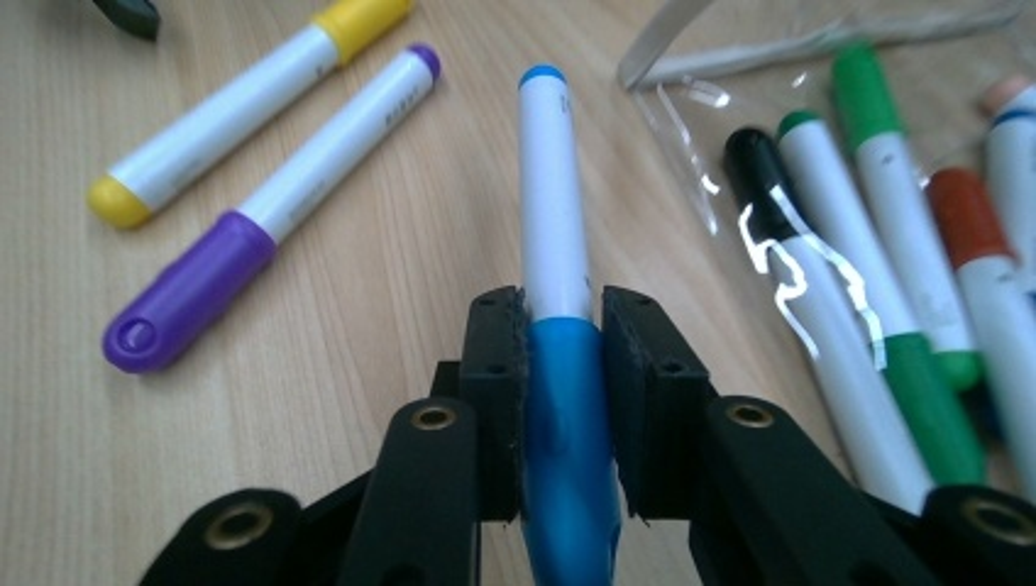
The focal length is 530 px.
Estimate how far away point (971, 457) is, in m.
0.133
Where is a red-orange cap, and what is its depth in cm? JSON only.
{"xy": [961, 208], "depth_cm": 17.4}
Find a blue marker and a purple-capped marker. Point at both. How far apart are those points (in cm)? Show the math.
Blue marker: at (570, 523), depth ≈ 8.0 cm
Purple-capped marker: at (184, 299), depth ≈ 13.3 cm
Gap in the image plane ≈ 9.8 cm
Depth gap = 13.3 − 8.0 = 5.3 cm
Straight-line distance = √(gap in the image plane² + depth gap²) = √(9.8² + 5.3²) = 11.1 cm
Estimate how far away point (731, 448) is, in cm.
6.4
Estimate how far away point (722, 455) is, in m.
0.066
